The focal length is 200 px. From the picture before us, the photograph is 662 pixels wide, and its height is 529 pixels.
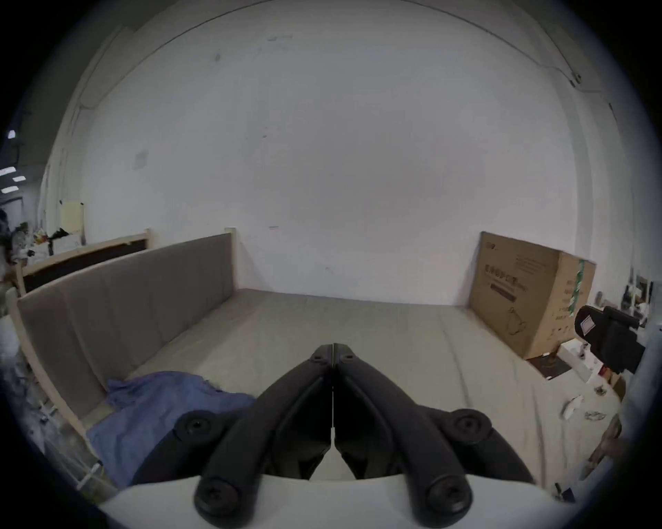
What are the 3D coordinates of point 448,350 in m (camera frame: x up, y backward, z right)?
(-0.344, -0.654, 0.471)

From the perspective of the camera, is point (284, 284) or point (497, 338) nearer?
point (497, 338)

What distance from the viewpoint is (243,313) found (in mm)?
872

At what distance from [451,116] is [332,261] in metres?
1.17

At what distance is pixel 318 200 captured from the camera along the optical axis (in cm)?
102.4

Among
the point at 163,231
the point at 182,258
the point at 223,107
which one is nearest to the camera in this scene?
the point at 182,258

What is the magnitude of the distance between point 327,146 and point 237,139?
56.3cm

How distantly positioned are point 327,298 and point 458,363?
76.5 cm

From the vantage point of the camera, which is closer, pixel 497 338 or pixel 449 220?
pixel 497 338

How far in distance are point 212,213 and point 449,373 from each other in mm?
1466

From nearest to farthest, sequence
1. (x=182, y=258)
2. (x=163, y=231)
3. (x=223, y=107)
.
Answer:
(x=182, y=258), (x=223, y=107), (x=163, y=231)

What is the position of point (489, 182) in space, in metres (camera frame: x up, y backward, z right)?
(0.518, -0.891, 0.986)

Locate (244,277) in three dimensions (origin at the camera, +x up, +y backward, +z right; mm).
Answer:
(-76, -1169, -553)

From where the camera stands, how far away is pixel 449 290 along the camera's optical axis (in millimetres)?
1085

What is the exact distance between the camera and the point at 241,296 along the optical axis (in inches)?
41.91

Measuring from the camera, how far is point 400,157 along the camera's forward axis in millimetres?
926

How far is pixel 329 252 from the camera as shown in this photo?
3.578 ft

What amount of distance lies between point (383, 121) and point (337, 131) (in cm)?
27.0

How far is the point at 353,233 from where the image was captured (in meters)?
1.05

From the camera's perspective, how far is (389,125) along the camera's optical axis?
0.88 meters

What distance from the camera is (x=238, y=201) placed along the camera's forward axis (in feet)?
3.44

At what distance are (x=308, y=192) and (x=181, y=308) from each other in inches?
33.24

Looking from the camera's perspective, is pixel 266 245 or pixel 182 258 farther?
pixel 266 245
